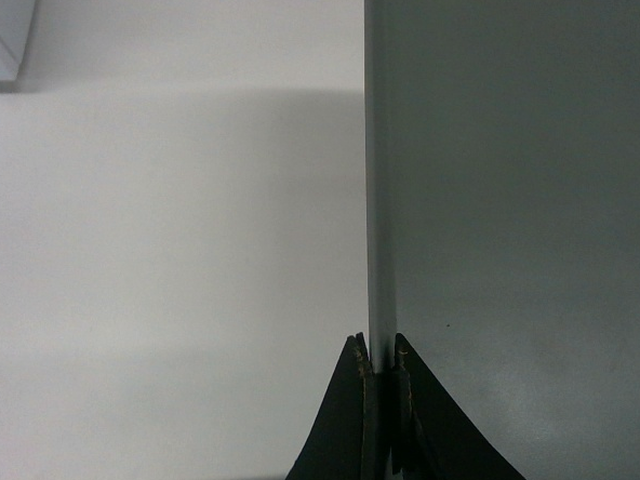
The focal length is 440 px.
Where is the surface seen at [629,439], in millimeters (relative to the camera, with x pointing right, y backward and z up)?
(75, -101, -49)

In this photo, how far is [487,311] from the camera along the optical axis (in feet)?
0.36

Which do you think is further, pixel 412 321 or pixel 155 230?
pixel 155 230

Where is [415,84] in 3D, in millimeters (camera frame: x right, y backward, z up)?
(30, -136, 49)

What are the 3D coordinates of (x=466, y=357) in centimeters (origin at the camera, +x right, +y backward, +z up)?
(3.6, -10.5, -2.9)

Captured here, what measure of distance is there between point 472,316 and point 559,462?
3.9 centimetres

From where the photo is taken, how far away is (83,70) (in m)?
0.31

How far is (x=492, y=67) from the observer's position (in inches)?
5.47

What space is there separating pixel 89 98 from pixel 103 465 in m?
0.23

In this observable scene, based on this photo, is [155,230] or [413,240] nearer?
[413,240]

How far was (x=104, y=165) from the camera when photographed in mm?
281

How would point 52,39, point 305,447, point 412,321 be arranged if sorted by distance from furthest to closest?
point 52,39 > point 412,321 > point 305,447

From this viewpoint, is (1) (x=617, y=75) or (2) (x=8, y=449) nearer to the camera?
(1) (x=617, y=75)

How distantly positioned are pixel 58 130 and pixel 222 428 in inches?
8.60

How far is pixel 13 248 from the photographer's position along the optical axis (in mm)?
255

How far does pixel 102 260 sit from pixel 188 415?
10.3cm

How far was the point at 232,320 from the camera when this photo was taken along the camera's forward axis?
243 millimetres

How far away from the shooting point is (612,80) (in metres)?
0.14

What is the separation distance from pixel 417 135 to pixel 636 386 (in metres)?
0.09

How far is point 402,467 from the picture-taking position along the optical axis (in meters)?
0.08

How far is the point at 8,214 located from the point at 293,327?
0.18m

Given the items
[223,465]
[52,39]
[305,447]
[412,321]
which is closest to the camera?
[305,447]

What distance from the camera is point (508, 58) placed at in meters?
0.14
